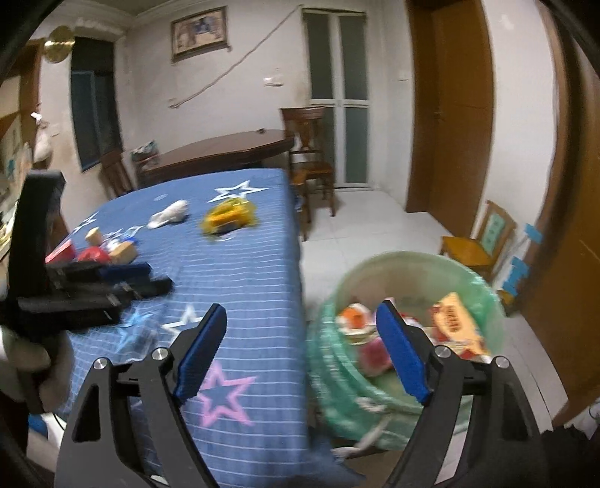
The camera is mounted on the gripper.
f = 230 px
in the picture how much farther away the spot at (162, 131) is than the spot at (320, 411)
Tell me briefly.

67.3in behind.

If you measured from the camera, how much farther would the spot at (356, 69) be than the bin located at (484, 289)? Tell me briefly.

Estimated 60.2in.

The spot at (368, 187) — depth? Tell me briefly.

Approximately 98.9in.

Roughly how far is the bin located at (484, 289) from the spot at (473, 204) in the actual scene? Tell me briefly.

Best guess: 57.0in.

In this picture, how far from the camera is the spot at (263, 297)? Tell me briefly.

Maybe 10.5in.

